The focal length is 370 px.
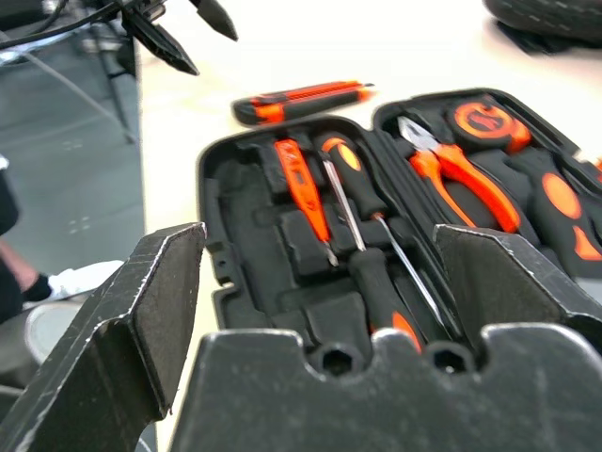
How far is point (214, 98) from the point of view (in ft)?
1.301

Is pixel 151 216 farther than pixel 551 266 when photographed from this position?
Yes

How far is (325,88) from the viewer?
1.250 feet

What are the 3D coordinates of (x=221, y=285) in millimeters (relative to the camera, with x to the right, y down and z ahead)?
(-45, 38, 226)

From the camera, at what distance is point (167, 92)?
0.409m

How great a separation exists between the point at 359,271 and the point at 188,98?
0.284 metres

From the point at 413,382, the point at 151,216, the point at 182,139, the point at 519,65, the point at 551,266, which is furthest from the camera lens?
the point at 519,65

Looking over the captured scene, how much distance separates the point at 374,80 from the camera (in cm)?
40.6

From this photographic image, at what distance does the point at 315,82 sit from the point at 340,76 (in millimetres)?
29

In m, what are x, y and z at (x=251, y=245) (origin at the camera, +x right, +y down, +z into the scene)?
(-0.031, 0.016, 0.264)

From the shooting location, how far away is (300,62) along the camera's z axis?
0.437 meters

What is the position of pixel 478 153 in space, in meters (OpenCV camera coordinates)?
(0.148, -0.057, 0.300)

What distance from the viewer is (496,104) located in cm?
32.5

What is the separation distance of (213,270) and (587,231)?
0.791 feet

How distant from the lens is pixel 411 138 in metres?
0.307

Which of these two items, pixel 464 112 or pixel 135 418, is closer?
pixel 135 418

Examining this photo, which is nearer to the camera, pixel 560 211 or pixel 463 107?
pixel 560 211

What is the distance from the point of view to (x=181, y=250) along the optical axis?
3.28 inches

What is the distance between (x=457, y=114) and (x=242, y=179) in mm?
194

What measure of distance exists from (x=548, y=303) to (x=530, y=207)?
23.3 cm

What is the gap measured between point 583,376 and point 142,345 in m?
0.063

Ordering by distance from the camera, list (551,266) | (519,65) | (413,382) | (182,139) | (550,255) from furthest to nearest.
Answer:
(519,65), (182,139), (550,255), (551,266), (413,382)

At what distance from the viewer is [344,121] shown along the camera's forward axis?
0.318 metres
